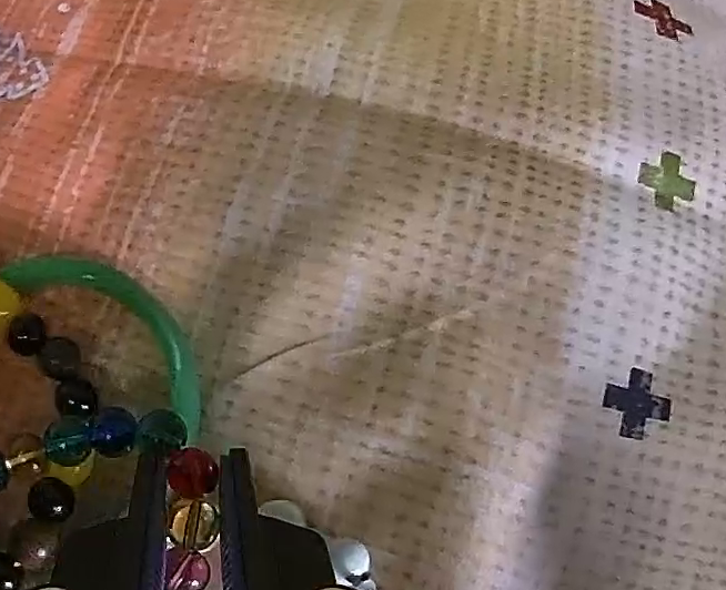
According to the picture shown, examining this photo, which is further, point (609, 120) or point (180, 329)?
point (609, 120)

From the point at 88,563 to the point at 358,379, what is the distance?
7.2 centimetres

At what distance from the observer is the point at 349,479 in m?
0.14

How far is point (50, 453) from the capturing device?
5.04 inches

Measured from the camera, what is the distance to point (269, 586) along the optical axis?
0.08m

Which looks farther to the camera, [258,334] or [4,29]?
[4,29]

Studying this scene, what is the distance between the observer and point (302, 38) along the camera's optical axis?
175mm

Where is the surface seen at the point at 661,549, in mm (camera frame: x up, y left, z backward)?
(-53, -67, -130)

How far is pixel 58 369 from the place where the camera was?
0.14 m

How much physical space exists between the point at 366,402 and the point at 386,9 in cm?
10.9

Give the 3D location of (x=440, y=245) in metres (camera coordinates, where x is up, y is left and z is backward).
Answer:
(0.011, -0.018, -0.154)

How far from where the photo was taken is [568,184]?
0.16 meters

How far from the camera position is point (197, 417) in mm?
136

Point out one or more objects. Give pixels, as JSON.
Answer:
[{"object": "green bangle", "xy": [178, 353]}]

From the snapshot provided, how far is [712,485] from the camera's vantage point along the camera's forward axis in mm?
135

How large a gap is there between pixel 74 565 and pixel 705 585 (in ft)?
0.42

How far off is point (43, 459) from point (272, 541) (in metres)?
0.07

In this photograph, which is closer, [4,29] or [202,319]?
[202,319]
